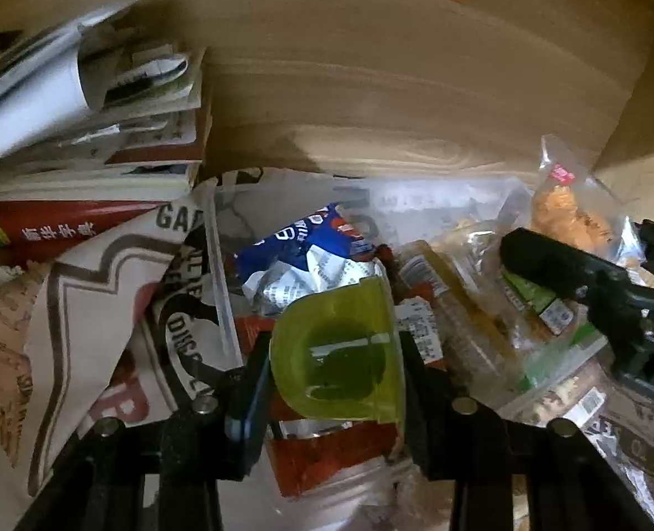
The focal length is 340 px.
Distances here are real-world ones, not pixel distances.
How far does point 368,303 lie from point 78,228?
171 millimetres

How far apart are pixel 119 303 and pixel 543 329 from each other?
0.638 feet

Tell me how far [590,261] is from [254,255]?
0.14 meters

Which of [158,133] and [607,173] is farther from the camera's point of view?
[607,173]

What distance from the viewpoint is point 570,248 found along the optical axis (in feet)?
0.33

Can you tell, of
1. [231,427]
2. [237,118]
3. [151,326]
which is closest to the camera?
[231,427]

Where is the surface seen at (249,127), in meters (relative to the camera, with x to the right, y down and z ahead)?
(-0.063, -0.111, 0.256)

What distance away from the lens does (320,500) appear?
146 millimetres

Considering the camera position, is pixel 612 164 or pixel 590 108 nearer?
pixel 590 108

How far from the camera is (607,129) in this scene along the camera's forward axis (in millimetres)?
326

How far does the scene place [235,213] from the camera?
0.632 feet

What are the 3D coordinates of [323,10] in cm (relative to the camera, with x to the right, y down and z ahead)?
(-0.4, -18.0, 19.4)

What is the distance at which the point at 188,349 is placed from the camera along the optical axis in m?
0.18

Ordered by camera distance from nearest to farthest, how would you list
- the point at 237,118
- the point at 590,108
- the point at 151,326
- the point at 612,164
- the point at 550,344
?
the point at 550,344 → the point at 151,326 → the point at 237,118 → the point at 590,108 → the point at 612,164

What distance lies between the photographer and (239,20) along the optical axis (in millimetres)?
187

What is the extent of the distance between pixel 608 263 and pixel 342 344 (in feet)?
0.32

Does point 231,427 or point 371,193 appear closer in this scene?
point 231,427

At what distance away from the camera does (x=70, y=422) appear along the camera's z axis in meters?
0.13

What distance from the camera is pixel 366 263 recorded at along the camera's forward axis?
0.555ft

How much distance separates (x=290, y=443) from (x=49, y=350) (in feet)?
0.46

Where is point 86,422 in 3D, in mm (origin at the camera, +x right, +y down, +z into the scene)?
(-132, 87, 139)

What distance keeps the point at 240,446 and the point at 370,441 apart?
100 mm

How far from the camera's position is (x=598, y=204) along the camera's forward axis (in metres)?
0.12
